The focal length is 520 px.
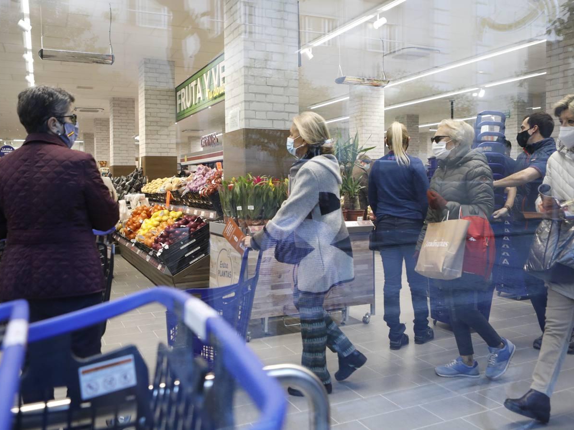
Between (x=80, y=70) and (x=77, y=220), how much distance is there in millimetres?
5910

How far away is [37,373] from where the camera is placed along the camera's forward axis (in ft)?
2.68

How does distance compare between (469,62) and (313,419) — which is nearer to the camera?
(313,419)

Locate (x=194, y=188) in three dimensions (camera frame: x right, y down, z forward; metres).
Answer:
(-1.03, -0.29, 5.76)

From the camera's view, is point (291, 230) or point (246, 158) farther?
point (246, 158)

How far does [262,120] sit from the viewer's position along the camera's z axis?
17.6ft

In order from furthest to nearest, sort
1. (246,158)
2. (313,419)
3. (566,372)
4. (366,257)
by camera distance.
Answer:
(246,158), (366,257), (566,372), (313,419)

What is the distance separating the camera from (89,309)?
82cm

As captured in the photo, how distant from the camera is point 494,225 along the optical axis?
4515 mm

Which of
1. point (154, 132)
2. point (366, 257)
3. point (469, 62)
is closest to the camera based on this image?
point (366, 257)

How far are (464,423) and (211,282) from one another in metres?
2.31

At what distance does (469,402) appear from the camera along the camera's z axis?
286cm

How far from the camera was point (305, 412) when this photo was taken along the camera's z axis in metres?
2.63

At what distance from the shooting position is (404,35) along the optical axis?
7159 mm

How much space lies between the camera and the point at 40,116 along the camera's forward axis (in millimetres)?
1907

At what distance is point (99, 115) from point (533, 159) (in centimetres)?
673

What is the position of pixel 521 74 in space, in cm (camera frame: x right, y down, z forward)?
(233, -140, 526)

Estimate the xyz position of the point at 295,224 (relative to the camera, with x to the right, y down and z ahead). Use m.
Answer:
(0.04, 0.05, 2.76)

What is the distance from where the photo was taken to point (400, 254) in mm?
3771

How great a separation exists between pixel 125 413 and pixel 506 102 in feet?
17.9

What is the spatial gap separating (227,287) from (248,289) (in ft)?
0.50

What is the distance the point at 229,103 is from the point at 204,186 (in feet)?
3.14

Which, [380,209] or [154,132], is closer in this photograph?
[380,209]
